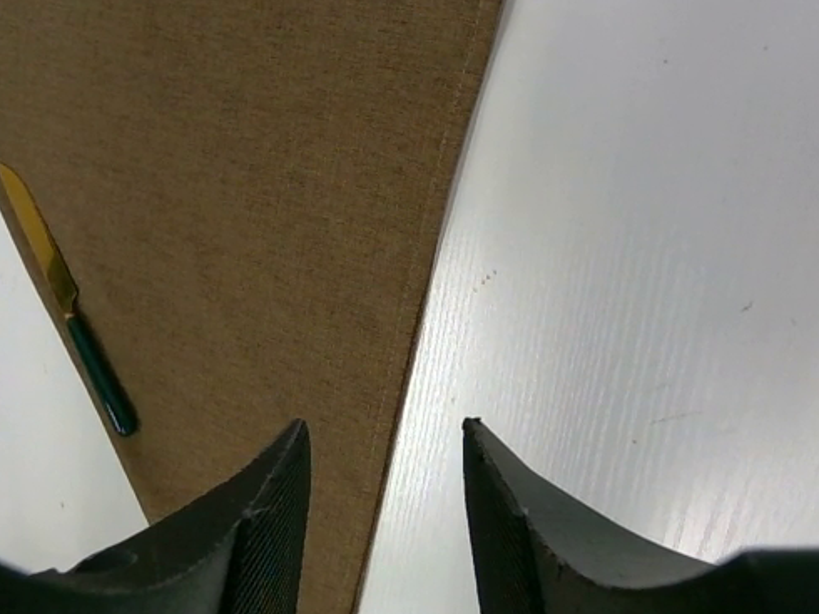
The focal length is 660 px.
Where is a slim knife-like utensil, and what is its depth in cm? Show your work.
Location: (116, 404)
Edges: (6, 166), (130, 433)
Apparent size = √((130 - 6)² + (433 - 166)²) = 294 px
Actual size ≈ 19.5 cm
Distance = focal length · actual size / apparent size = 660 · 19.5 / 294 = 43.8 cm
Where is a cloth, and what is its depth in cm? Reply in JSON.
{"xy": [231, 116], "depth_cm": 34.2}
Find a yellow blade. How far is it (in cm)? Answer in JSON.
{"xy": [55, 271], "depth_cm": 41.3}
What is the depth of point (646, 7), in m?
0.254
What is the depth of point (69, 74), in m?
0.387
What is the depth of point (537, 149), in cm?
28.0
